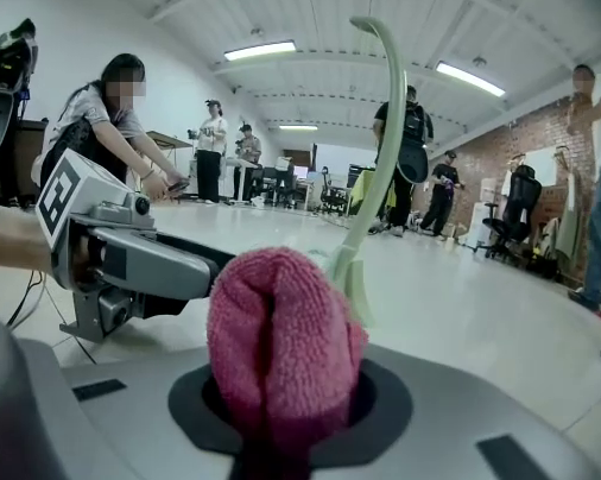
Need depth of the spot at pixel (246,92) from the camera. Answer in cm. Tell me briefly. The depth is 382 centimetres.
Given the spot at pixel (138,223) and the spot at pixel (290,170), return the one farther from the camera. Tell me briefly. The spot at pixel (290,170), I'd say.
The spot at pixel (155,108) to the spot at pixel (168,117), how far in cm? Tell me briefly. Straight line: 29 centimetres.
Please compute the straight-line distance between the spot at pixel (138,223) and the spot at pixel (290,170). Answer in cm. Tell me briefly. Somewhere around 444 centimetres.
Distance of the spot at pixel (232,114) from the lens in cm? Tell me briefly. 377 centimetres or so.
